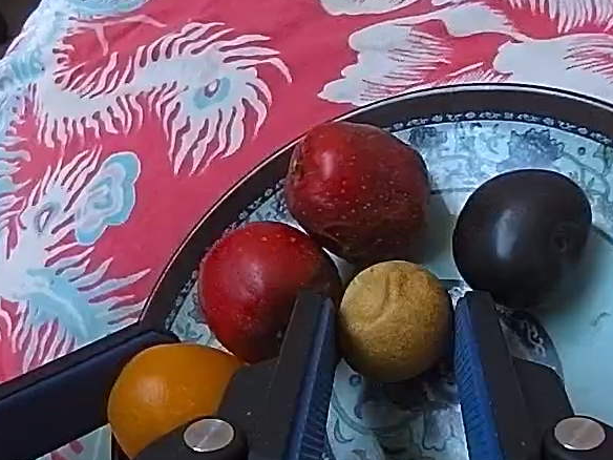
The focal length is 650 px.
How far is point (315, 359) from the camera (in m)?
0.10
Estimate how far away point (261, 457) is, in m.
0.07
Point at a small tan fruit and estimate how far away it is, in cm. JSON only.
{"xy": [393, 318], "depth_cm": 11.5}
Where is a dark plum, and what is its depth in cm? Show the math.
Location: (524, 239)
Edge pixels: (468, 199), (572, 268)
Span in pixels = √((572 - 468)² + (268 - 199)²) = 125 px
True span ≈ 2.5 cm
Distance = focal length × true span / span in pixels = 650 × 2.5 / 125 = 13.0 cm
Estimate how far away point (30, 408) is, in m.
0.11
